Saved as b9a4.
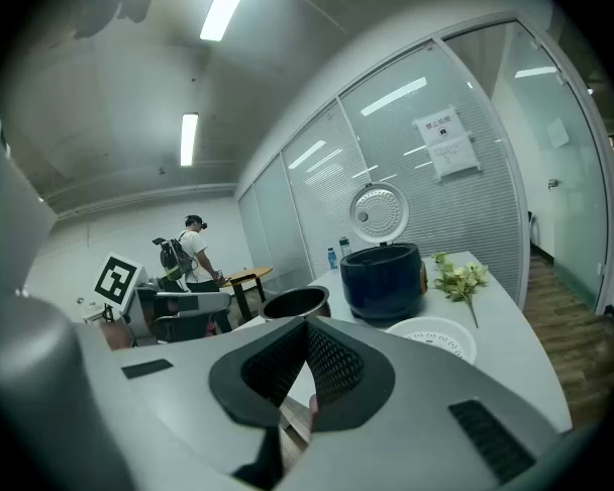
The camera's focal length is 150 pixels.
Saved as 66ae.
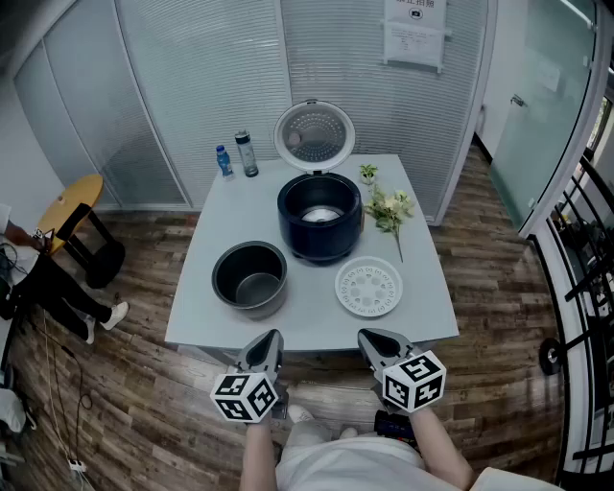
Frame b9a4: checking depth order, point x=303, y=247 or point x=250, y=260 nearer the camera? point x=303, y=247
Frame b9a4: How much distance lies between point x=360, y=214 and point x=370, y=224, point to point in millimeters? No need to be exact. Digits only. 65
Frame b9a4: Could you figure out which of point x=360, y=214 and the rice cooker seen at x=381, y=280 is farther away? point x=360, y=214
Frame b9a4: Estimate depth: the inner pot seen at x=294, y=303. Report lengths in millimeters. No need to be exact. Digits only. 569
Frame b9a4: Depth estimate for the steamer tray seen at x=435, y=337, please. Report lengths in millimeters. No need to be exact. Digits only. 286
